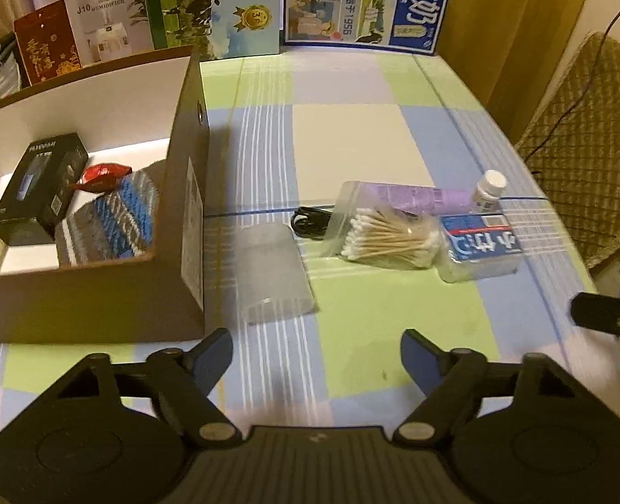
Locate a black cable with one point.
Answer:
(310,224)

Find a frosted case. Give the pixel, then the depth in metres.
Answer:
(276,272), 0.279 metres

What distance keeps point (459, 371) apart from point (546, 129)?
893 millimetres

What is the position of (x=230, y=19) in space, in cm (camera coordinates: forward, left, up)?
(41.7, 12.2, 35.0)

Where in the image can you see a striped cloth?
[115,221]

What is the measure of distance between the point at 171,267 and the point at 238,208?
15.1cm

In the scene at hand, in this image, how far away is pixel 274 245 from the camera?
293 millimetres

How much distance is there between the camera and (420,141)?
383 mm

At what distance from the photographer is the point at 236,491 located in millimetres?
44

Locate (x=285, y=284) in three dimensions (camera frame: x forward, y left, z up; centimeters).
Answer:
(27.3, 2.0, -2.6)

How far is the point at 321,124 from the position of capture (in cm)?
38.8

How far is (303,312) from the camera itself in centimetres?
26.0

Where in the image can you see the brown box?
(191, 216)

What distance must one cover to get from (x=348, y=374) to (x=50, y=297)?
0.677 feet

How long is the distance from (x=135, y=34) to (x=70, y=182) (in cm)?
27.5

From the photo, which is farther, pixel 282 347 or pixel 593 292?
pixel 593 292

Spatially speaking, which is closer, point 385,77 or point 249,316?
point 249,316

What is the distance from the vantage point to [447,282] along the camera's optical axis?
0.281 metres

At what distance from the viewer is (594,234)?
57.6 centimetres

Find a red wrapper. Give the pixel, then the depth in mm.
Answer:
[102, 174], 266 mm

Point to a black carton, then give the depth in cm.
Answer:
(38, 189), 25.7 cm

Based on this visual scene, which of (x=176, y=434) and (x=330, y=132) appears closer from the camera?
(x=176, y=434)

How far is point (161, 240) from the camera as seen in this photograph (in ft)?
0.512
